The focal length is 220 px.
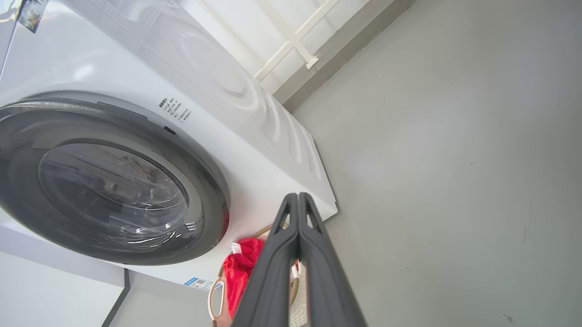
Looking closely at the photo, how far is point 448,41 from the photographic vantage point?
684 mm

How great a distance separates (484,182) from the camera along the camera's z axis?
0.413m

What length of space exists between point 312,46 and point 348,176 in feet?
2.937

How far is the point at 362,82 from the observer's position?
904 millimetres

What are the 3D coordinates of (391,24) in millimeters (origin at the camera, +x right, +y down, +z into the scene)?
(456, -614, 983)

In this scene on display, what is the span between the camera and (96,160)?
46.8cm

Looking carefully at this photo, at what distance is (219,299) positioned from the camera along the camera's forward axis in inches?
23.06

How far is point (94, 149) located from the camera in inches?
17.34

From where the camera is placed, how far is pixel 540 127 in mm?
392

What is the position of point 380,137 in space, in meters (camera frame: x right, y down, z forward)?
(0.273, -0.073, 0.673)

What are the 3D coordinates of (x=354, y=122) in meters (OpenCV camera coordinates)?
(0.234, -0.142, 0.801)

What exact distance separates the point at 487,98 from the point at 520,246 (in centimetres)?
34.1

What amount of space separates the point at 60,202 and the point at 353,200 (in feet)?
2.333

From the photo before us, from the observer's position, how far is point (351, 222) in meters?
0.578

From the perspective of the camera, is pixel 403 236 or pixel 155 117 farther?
pixel 403 236

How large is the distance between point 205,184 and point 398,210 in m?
0.421

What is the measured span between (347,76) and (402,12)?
37.7cm

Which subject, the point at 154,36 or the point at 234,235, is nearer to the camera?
the point at 154,36

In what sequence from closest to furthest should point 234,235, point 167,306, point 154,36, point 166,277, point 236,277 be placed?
point 154,36 < point 236,277 < point 234,235 < point 166,277 < point 167,306

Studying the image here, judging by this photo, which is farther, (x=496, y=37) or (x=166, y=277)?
(x=166, y=277)

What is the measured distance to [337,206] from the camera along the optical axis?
643mm

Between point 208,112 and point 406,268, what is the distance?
1.547 ft

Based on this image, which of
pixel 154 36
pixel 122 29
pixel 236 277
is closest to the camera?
pixel 122 29
